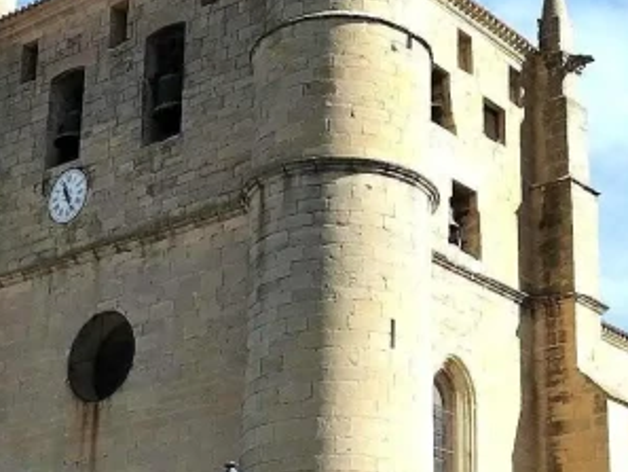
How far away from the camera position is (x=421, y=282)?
68.6 ft

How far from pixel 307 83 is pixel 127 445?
5.89m

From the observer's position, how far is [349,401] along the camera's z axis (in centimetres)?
1945

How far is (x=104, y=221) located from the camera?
24.2 m

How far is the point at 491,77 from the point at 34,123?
25.1ft

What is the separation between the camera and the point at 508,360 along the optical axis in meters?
24.1

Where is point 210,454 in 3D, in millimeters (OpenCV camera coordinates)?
(-1437, 3023, 21383)

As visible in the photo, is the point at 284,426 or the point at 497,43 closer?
the point at 284,426

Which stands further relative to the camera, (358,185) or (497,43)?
(497,43)

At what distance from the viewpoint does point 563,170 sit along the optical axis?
1020 inches

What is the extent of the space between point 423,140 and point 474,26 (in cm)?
450

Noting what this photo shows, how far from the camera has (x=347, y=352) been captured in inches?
777

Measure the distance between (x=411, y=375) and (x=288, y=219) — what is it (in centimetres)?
268

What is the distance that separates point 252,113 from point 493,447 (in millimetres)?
6223

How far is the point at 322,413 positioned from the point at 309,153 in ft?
12.1

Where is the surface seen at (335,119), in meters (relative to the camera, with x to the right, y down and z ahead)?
(0.29, -1.58, 21.06)

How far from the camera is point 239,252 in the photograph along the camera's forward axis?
2212 cm

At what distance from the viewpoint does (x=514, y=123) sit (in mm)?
26075

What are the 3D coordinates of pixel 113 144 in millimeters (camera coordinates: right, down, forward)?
(-3149, -1423, 24578)

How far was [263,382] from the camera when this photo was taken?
20037mm

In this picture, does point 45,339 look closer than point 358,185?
No
